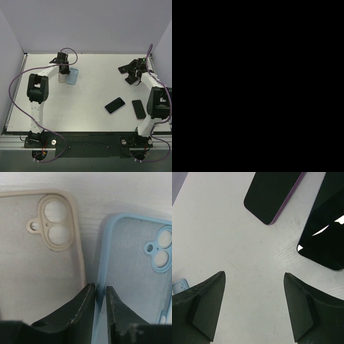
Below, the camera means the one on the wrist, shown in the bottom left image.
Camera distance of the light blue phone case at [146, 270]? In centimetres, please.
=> It's 16 cm away.
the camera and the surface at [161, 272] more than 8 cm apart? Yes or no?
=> yes
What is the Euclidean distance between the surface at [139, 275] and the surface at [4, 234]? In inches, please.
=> Roughly 5 in in a straight line.
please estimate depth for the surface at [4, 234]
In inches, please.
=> It's roughly 6 in from the lens.
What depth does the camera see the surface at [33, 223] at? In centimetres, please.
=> The surface at [33, 223] sits about 15 cm away.
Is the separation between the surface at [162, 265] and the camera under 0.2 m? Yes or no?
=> yes
